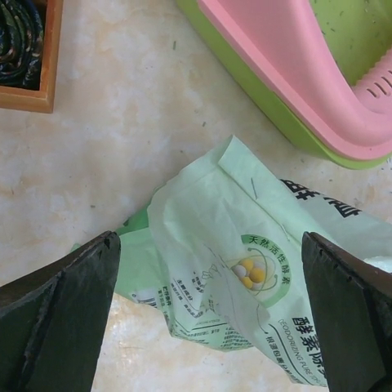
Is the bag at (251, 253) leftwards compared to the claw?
No
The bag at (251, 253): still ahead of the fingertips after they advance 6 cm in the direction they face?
No
